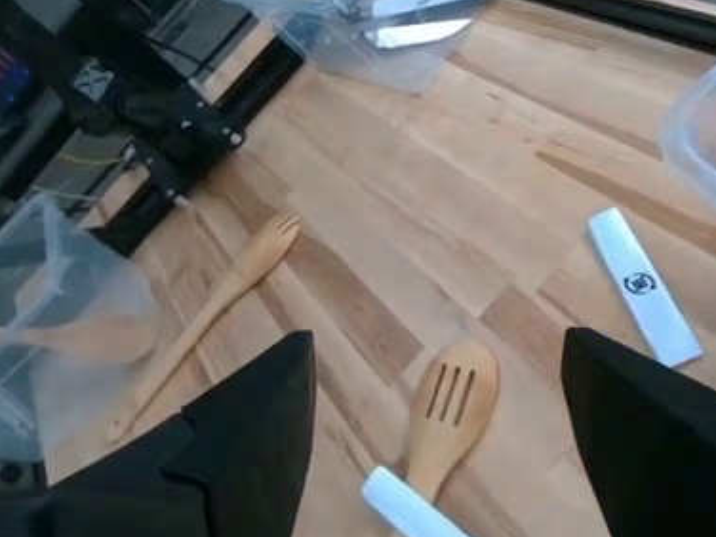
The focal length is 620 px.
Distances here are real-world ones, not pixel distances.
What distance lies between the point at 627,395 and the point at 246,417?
4.9cm

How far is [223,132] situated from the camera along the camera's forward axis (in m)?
0.788

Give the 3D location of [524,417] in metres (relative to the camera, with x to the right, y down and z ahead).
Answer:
(0.113, 0.101, 0.416)

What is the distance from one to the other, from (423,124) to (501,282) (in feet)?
0.695

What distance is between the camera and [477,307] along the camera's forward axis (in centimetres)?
47.8

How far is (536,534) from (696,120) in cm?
25.8

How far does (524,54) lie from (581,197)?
0.605 feet

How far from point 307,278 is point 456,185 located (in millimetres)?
170

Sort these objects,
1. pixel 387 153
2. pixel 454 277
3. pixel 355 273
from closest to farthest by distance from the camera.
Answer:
pixel 454 277 → pixel 355 273 → pixel 387 153

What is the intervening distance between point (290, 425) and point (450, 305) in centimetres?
41.5

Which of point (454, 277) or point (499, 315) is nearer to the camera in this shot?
point (499, 315)

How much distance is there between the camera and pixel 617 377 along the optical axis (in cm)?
8.4

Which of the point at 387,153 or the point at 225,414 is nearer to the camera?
the point at 225,414

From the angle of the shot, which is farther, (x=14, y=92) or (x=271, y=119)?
(x=14, y=92)

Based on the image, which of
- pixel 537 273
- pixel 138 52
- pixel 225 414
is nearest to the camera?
pixel 225 414

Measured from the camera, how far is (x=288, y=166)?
0.715m

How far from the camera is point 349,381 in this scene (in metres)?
0.518

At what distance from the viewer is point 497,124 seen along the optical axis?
21.82 inches

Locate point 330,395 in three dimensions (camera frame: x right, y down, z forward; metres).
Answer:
(-0.022, 0.106, 0.524)

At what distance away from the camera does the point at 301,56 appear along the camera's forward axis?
2.630ft

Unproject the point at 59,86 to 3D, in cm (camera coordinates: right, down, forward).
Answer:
(-33.1, -20.3, 69.5)

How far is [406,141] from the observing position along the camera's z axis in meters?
0.615

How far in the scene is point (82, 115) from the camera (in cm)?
71.2
